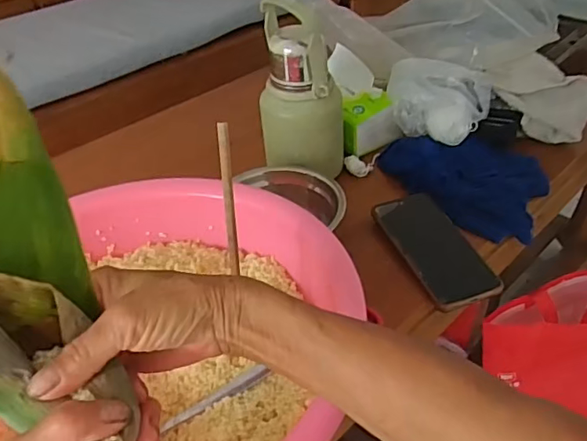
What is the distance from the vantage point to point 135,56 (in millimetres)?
1171

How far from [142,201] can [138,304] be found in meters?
0.283

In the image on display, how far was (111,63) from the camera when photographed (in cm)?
113.0

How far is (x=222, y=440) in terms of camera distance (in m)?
0.404

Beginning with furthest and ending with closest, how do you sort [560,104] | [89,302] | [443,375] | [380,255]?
1. [560,104]
2. [380,255]
3. [89,302]
4. [443,375]

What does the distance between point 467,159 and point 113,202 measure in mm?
438

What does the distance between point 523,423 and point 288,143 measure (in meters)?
0.491

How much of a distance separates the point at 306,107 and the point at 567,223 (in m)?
0.769

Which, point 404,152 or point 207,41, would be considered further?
point 207,41

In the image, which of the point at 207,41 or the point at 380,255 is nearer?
the point at 380,255

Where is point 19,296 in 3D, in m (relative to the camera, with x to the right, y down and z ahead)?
(-0.134, 0.037, 0.278)

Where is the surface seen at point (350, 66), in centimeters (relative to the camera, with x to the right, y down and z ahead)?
(8.3, -22.2, 78.8)

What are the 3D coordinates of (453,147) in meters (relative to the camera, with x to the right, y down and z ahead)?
(0.215, -0.098, 0.728)

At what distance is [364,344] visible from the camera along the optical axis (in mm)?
290

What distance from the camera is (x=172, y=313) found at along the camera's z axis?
0.979 ft

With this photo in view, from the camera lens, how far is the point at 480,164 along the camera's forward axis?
705 mm

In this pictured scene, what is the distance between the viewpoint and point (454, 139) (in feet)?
2.380

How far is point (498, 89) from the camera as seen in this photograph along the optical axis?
0.746 m

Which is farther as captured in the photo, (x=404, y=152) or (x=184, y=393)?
(x=404, y=152)

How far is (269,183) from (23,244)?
373mm

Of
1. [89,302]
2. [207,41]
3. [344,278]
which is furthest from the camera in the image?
[207,41]

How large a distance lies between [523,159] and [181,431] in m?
0.554

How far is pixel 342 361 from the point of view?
0.950 ft
